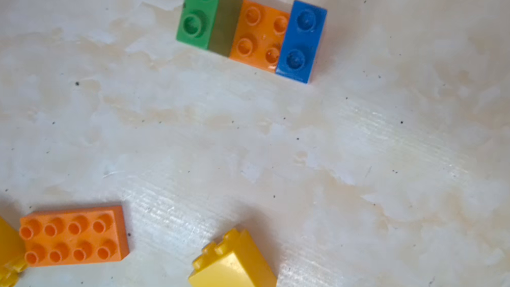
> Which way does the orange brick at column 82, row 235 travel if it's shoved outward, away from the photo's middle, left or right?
Left.
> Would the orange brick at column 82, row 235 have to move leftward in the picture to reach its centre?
No.
